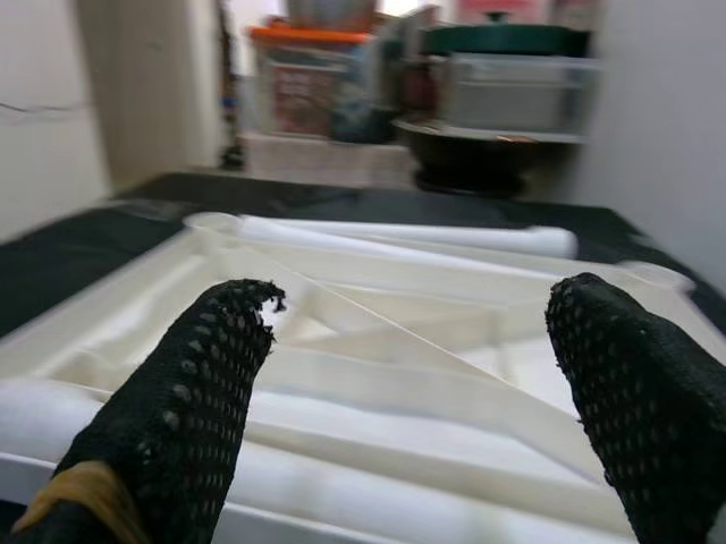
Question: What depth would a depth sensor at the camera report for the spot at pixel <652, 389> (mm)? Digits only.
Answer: 67

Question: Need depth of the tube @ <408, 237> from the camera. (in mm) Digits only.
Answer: 536

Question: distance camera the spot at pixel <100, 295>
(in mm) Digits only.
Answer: 373

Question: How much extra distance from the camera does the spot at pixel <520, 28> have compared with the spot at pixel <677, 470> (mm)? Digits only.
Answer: 783

